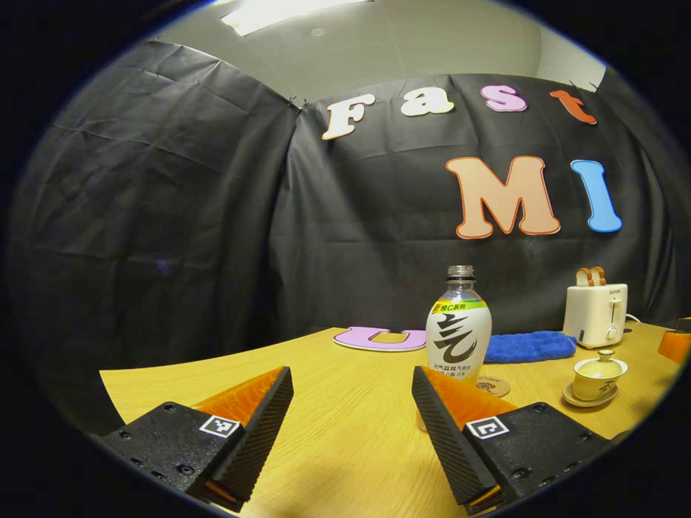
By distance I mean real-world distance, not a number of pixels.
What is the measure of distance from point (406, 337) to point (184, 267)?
81.2cm

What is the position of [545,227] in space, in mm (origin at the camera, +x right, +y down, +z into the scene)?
(682, -133, 598)

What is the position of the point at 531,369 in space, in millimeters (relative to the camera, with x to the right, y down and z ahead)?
(379, 257, 326)

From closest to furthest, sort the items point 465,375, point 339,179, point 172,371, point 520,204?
1. point 465,375
2. point 172,371
3. point 520,204
4. point 339,179

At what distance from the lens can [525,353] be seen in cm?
38.0

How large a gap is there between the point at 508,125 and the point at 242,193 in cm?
119.4

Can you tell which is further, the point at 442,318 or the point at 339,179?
the point at 339,179

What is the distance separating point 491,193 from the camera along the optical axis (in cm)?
69.6

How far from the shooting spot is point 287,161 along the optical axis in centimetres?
118.0

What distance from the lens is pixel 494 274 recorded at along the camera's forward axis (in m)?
0.701

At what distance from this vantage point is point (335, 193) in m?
1.072

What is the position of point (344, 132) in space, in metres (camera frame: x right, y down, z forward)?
(-0.016, -0.758, 1.092)

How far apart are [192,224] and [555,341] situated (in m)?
1.184

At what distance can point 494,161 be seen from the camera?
0.694 meters

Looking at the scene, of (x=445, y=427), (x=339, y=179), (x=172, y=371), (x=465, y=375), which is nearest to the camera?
(x=445, y=427)

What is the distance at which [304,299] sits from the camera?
1047mm

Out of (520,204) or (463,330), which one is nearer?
(463,330)

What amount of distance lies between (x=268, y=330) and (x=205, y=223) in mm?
607

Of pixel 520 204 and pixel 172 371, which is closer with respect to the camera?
pixel 172 371

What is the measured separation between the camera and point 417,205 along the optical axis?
33.83 inches

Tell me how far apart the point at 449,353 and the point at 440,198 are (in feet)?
2.471

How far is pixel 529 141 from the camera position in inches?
24.29

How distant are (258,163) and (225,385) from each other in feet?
3.464
